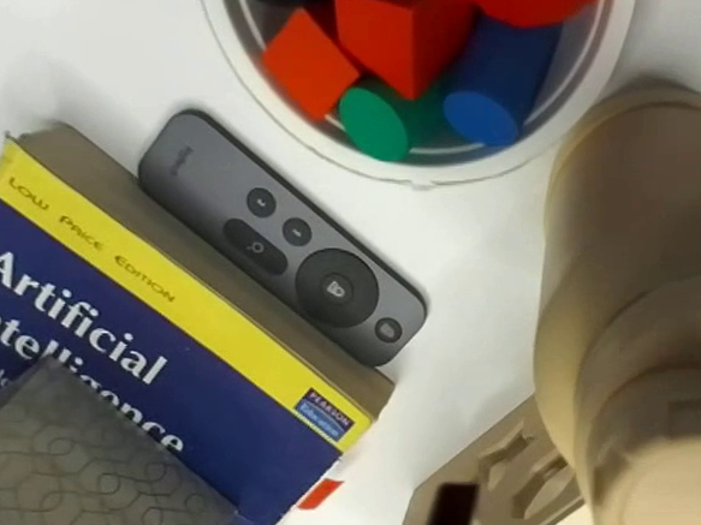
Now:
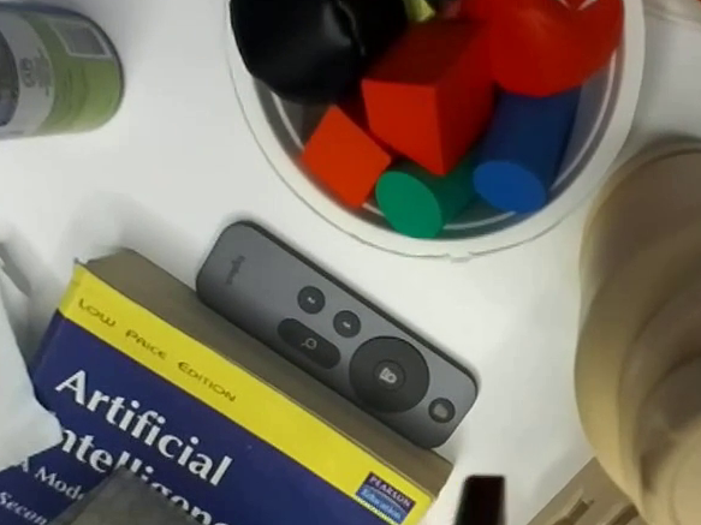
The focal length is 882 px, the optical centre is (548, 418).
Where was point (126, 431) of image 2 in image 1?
[56, 320]
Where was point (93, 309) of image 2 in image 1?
[24, 189]
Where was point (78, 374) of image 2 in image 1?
[6, 255]
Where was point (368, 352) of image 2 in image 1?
[317, 263]
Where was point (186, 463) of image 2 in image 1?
[119, 358]
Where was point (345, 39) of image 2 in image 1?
out of view
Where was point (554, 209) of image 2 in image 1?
[525, 147]
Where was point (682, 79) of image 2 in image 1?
[670, 23]
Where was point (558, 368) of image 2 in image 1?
[511, 300]
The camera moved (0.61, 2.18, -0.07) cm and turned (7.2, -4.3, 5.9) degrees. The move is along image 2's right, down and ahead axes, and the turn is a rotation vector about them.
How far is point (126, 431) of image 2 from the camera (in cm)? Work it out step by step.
Same point in image 1: (56, 320)
Lens distortion: small
Without the rotation = (56, 320) rotated by (-7.2, 4.3, -5.9) degrees = (139, 478)
Disparity in y = 478 - 431 = 47 px
Pixels from centre = 478 - 418 = 60 px
Depth = (focal length * move down - pixels from centre * move ahead) / disparity = (882 * 2.18 - 60 * (-0.07)) / 47 = (1922.76 - (-4.2)) / 47 = 1926.96 / 47 = 41.0 cm
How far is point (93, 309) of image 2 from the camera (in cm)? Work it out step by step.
Same point in image 1: (24, 189)
Lens distortion: small
Without the rotation = (24, 189) rotated by (-7.2, 4.3, -5.9) degrees = (105, 359)
Disparity in y = 359 - 309 = 50 px
Pixels from centre = 359 - 418 = -59 px
Depth = (focal length * move down - pixels from centre * move ahead) / disparity = (882 * 2.18 - (-59) * (-0.07)) / 50 = (1922.76 - 4.13) / 50 = 1918.63 / 50 = 38.4 cm
